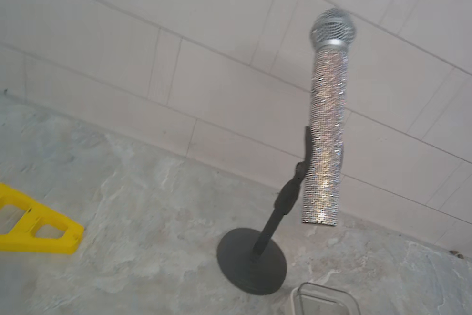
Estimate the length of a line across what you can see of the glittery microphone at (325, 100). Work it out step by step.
Real span ≈ 21.9 cm
Opposite edges: (314, 223), (335, 8)
Span in pixels = √((335 − 314)² + (223 − 8)²) = 216 px
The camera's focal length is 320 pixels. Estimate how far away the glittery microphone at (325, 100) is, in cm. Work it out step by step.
Depth = focal length × real span / span in pixels = 320 × 21.9 / 216 = 32.4 cm
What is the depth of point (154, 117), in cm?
60.2
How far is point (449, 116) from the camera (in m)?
0.596
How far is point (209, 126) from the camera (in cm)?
61.3
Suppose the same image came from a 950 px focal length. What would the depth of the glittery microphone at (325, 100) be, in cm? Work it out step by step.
Depth = focal length × real span / span in pixels = 950 × 21.9 / 216 = 96.3 cm
